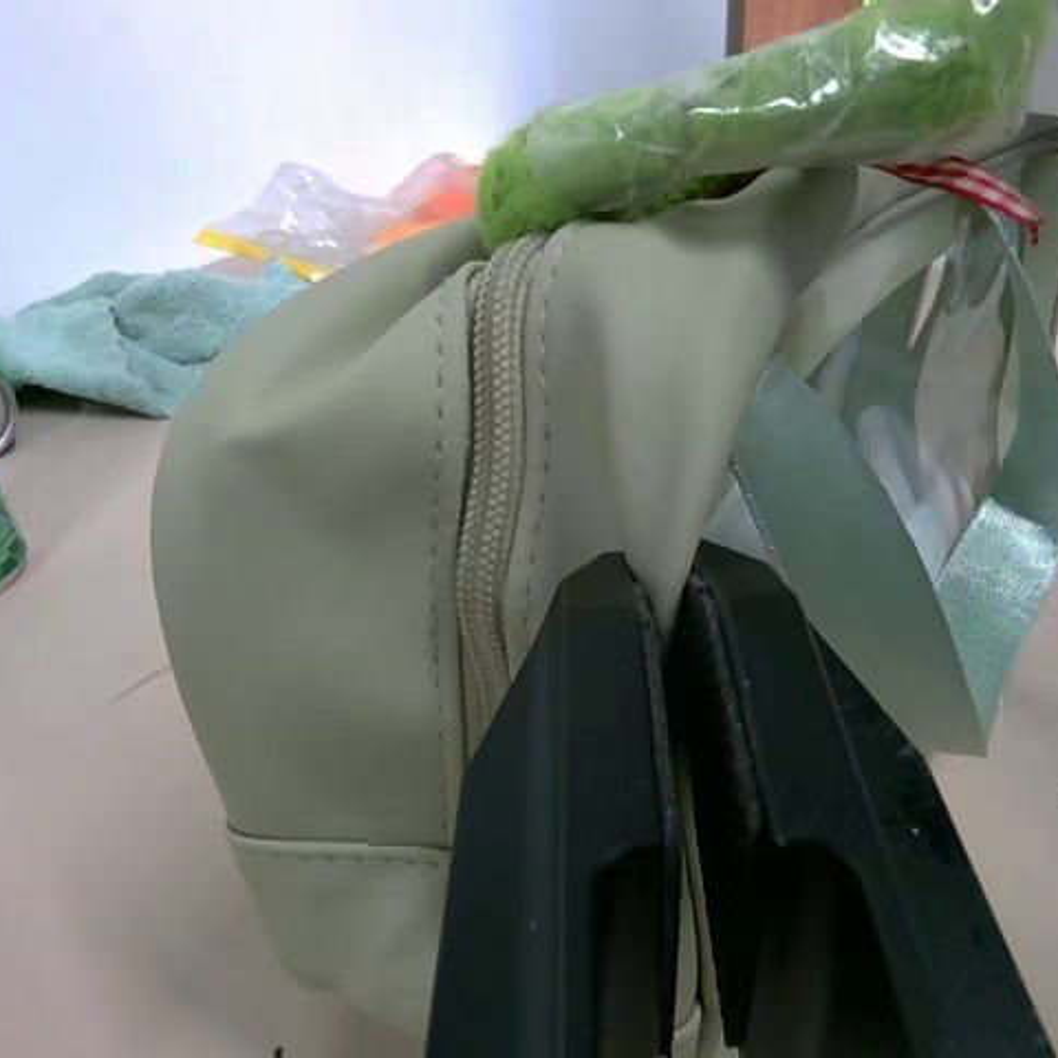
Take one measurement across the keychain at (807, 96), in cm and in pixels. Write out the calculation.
Real span ≈ 6.8 cm
Edge pixels: (484, 166), (1044, 46)
Span in pixels = √((1044 − 484)² + (166 − 46)²) = 573 px
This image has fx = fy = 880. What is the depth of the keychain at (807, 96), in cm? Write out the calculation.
Distance = focal length × real span ÷ span in pixels = 880 × 6.8 ÷ 573 = 10.4 cm
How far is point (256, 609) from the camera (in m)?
0.12
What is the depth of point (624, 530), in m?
0.10
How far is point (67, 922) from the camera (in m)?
0.21
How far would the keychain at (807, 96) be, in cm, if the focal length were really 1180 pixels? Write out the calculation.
Distance = focal length × real span ÷ span in pixels = 1180 × 6.8 ÷ 573 = 14.0 cm
